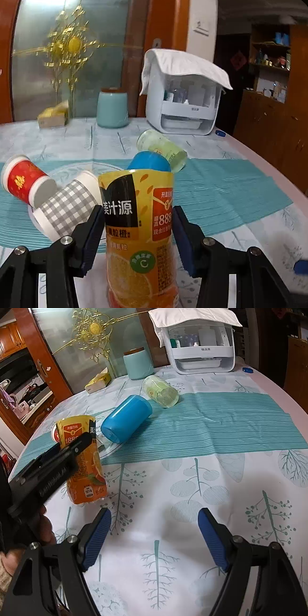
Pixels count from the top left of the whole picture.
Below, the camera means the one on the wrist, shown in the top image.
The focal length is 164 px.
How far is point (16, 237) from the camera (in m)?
0.17
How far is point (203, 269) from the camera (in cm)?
6.3
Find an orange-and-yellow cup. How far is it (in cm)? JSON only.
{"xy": [140, 243], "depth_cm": 9.2}
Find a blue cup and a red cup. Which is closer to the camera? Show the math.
Blue cup: pixel (150, 162), depth ≈ 25.0 cm
Red cup: pixel (26, 181), depth ≈ 19.1 cm
Depths: 19.1 < 25.0
Closer to the camera: red cup
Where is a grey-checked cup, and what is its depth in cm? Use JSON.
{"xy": [69, 210], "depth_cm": 15.9}
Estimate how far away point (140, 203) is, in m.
0.10
